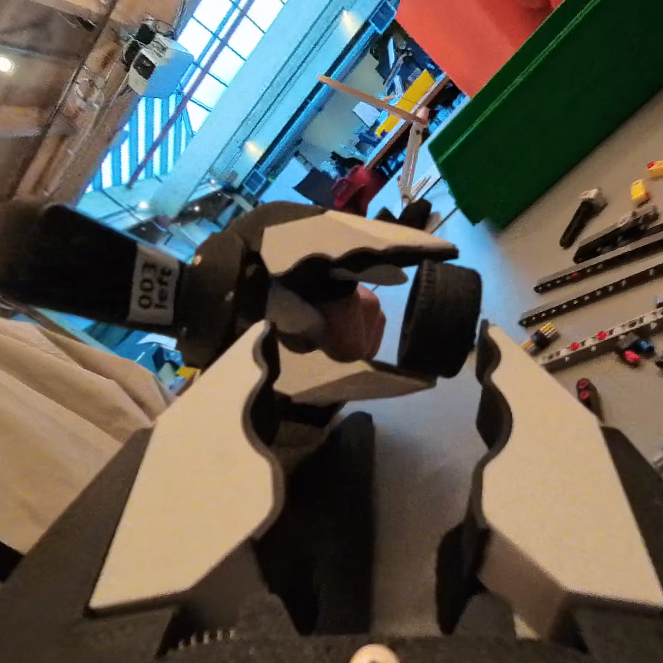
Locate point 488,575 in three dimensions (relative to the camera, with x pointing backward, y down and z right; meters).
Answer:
(-0.066, 0.040, 0.026)

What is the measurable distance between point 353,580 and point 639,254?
26.7 centimetres

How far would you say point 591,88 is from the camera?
1.328ft

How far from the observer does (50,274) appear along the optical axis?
0.198m

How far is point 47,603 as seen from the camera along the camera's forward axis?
62 millimetres

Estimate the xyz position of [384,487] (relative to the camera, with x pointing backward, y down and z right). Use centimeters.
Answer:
(-31.4, 11.7, 4.1)

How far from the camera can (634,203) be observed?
1.010ft

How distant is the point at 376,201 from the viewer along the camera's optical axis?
1.708 metres

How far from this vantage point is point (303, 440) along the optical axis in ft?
1.160

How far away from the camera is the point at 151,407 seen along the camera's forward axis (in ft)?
1.568

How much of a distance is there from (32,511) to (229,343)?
7.62 inches

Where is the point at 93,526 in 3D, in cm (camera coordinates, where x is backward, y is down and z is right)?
(-7.3, 3.2, -3.8)

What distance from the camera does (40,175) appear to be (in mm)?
5076

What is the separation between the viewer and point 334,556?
0.269 m
